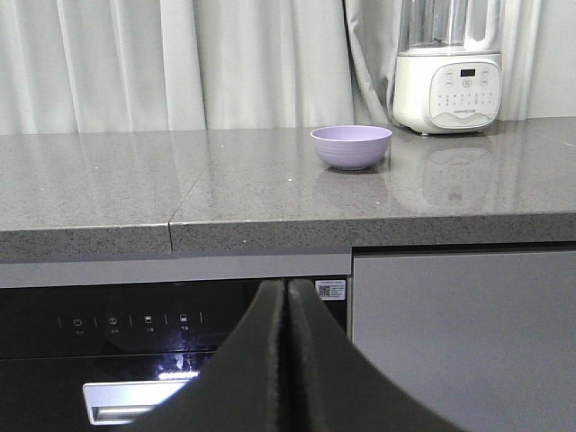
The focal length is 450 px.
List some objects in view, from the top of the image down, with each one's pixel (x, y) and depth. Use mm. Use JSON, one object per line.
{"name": "white curtain", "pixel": [67, 66], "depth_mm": 1122}
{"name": "white blender", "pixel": [448, 73], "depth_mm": 913}
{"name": "purple bowl", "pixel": [349, 147], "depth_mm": 698}
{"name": "black built-in appliance", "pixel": [91, 357], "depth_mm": 637}

